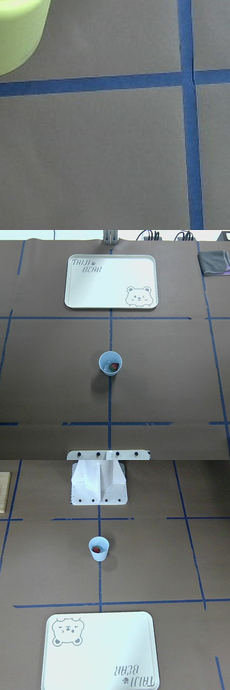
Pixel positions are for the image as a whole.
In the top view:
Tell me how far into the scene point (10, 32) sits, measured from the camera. approx. 229 millimeters
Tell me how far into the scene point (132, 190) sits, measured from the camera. approx. 360 millimeters
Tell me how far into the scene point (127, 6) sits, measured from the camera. approx. 367 millimeters
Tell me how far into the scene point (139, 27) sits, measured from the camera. approx. 367 millimeters
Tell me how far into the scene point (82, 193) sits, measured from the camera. approx. 357 millimeters
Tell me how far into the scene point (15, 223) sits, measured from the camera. approx. 352 millimeters
